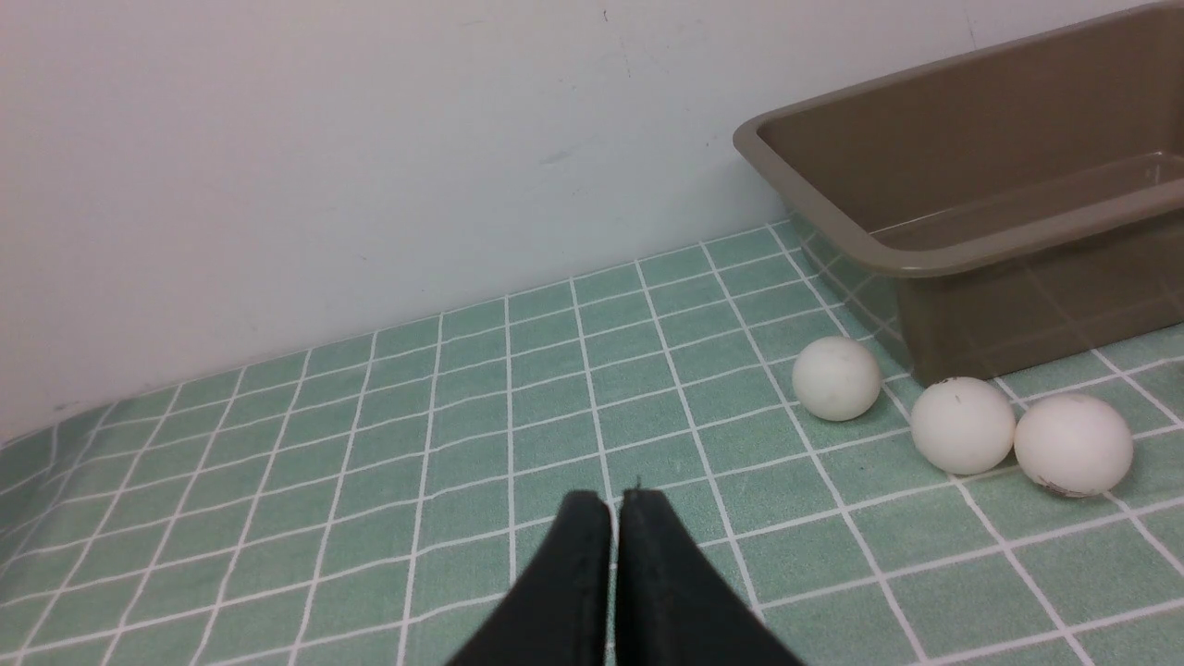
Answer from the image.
In the real world, how wide is the ball near (836, 371)? [cm] Return JSON.
Answer: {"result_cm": 3.9}
What's the camera depth reading for the ball near (836, 371)? [cm] Return JSON.
Answer: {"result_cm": 37.9}
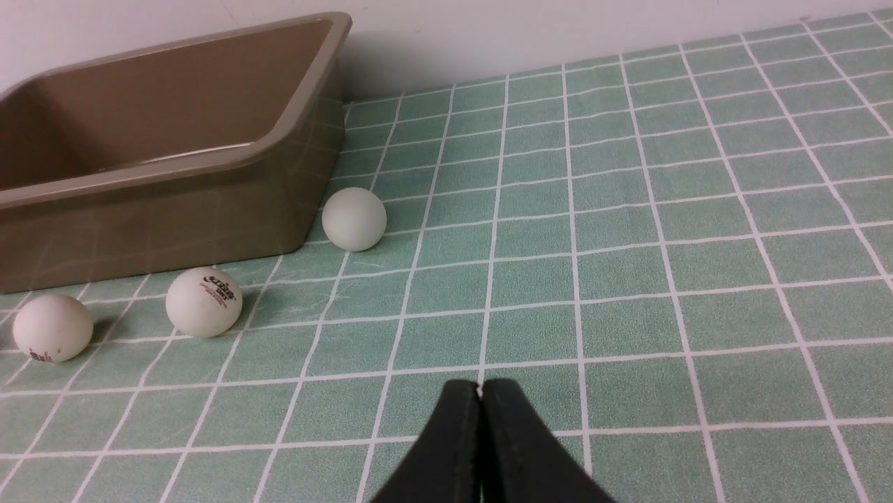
What's the camera depth reading for the ball near (354, 215)? [cm] Return JSON.
Answer: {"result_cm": 38.0}
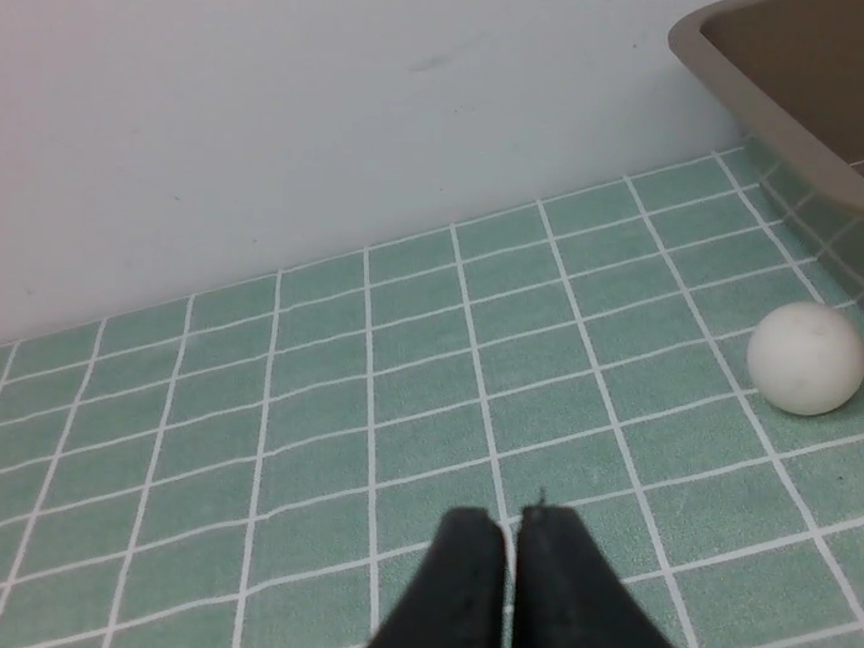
What's the camera depth reading for the ball near (806, 357)? [cm] Return JSON.
Answer: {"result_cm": 37.9}
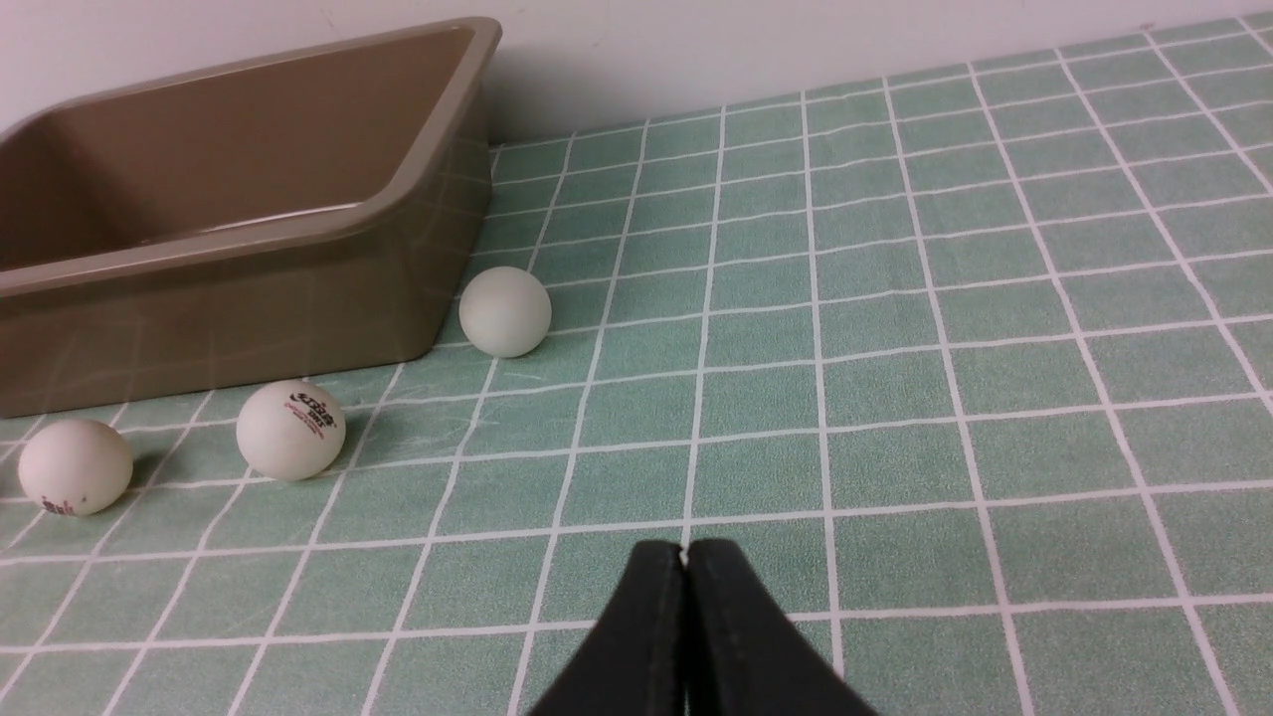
What's the camera depth reading for the ball near (505, 306)? [cm] Return JSON.
Answer: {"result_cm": 38.0}
